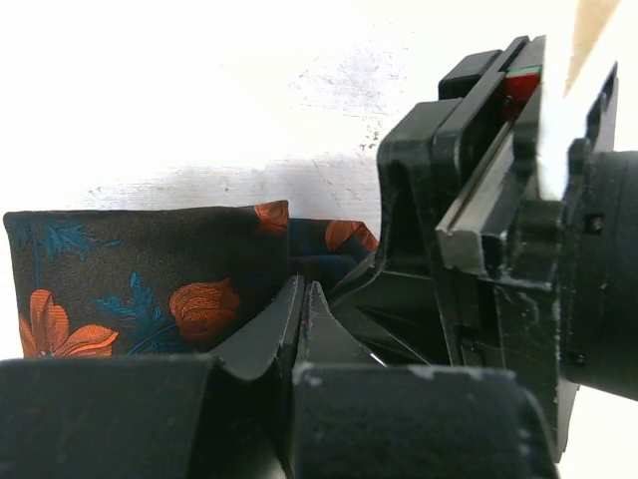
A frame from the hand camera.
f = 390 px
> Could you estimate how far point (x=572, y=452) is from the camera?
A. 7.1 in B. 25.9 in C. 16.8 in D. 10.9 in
D
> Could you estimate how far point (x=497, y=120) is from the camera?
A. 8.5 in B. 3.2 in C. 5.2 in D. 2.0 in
B
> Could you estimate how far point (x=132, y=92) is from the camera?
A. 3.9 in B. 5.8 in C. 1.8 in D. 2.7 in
B
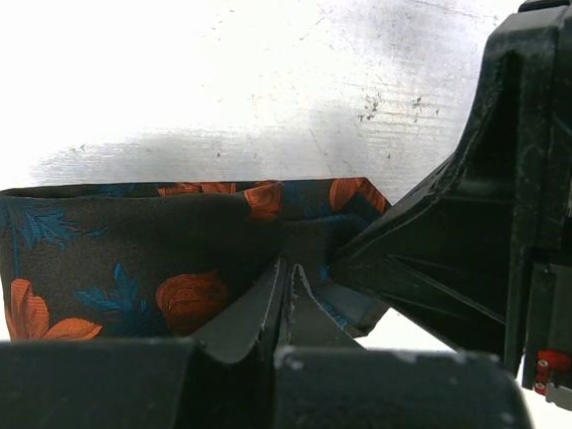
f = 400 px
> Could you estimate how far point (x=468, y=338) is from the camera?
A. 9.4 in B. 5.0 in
B
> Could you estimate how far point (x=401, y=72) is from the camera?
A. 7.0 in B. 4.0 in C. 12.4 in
A
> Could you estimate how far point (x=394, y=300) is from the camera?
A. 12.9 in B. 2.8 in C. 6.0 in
C
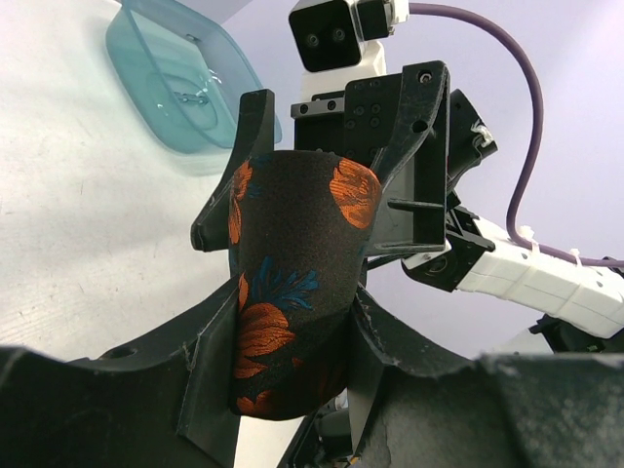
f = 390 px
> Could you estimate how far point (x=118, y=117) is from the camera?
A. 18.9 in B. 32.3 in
A
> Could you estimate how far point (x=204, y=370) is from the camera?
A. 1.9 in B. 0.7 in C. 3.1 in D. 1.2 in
C
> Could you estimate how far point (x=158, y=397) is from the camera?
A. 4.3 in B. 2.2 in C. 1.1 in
B
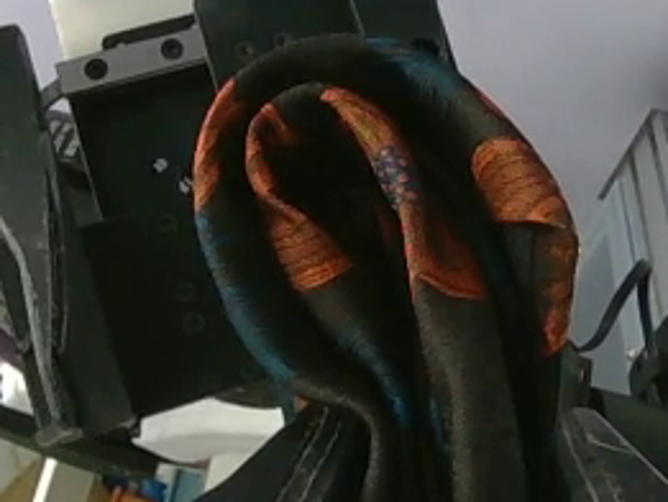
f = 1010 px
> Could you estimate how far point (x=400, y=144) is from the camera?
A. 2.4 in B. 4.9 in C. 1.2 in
B
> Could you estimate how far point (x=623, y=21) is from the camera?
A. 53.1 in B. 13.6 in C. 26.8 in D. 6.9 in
C
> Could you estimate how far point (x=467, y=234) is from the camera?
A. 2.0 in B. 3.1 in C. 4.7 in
C
